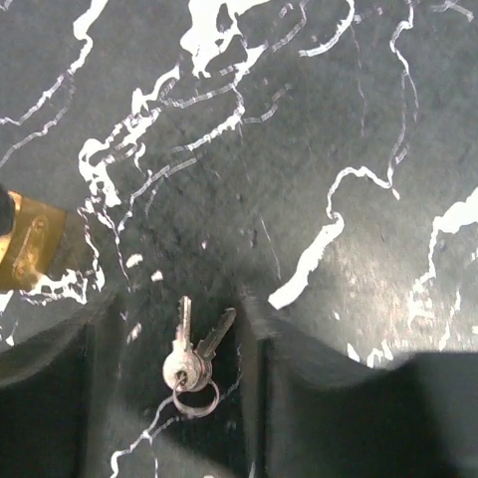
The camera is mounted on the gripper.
Input: Give the along-axis distance from the fingertip plane to the padlock at <17, 244>. Answer in millimeters. Digits only.
Output: 22
Input: For alignment with the padlock at <17, 244>, would you move the gripper left or right?
Output: left
